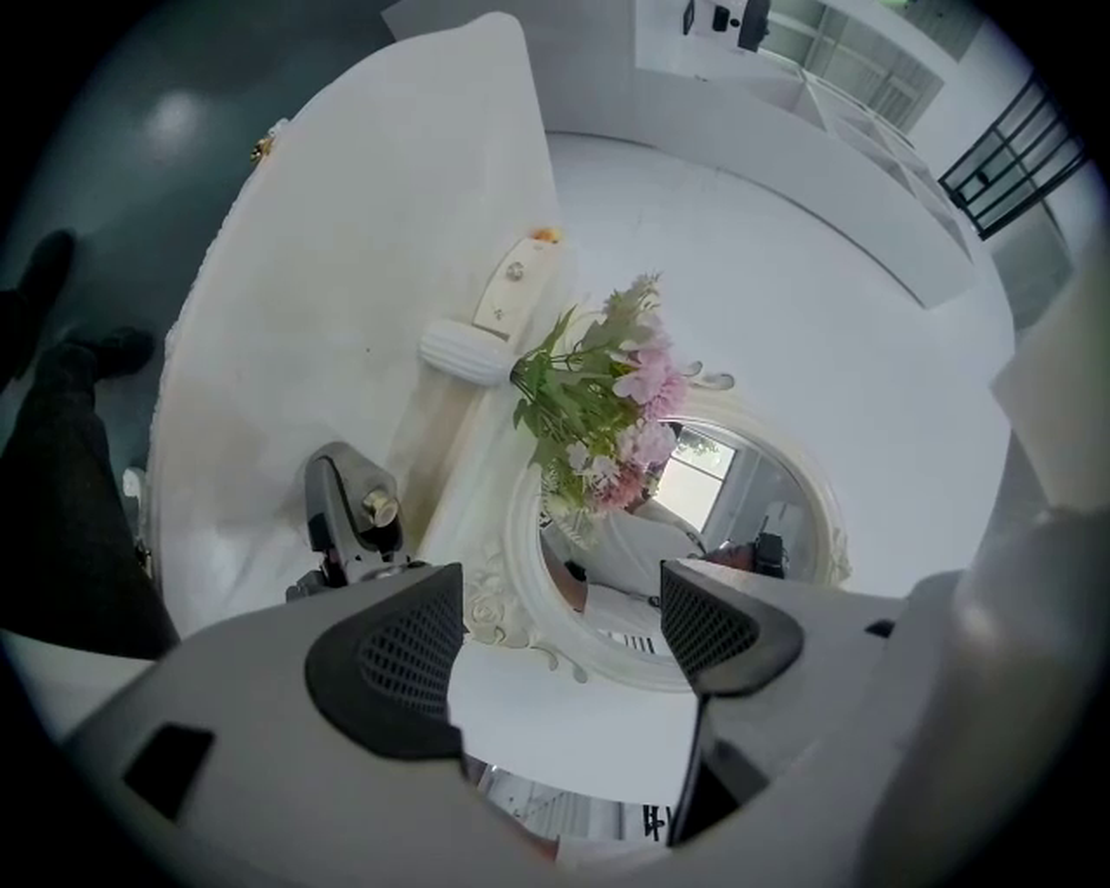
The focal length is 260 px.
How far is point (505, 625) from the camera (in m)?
0.404
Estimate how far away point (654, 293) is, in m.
0.230
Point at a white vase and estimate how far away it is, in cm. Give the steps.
Location: (469, 352)
Edge pixels: (458, 375), (477, 328)
Size in pixels = √((477 - 458)² + (375 - 328)²) = 51 px
Real size ≈ 5.7 cm
Distance = focal length · real size / size in pixels = 260 · 5.7 / 51 = 29.1 cm
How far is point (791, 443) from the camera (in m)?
0.359
